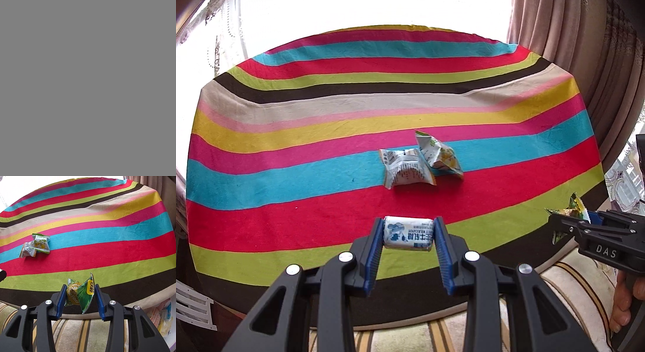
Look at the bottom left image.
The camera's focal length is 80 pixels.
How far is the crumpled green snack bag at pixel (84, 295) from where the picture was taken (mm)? 96
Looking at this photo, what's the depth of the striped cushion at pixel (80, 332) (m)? 0.102
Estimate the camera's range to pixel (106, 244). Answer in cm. 20.9
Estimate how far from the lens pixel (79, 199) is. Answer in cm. 34.1
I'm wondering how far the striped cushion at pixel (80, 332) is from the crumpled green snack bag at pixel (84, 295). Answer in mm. 73
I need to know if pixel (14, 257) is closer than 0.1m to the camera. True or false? false
